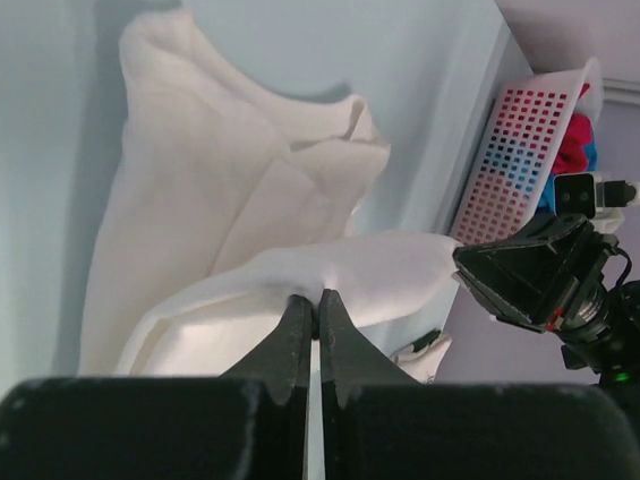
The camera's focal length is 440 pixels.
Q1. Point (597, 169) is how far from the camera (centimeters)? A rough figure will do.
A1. About 72 cm

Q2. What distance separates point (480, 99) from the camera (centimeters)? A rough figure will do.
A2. About 56 cm

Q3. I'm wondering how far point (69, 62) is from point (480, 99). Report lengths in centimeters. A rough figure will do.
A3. About 50 cm

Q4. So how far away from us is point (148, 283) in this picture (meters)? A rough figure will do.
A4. About 0.23 m

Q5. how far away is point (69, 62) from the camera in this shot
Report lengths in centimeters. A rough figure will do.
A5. About 18 cm

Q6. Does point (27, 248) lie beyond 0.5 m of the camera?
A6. No

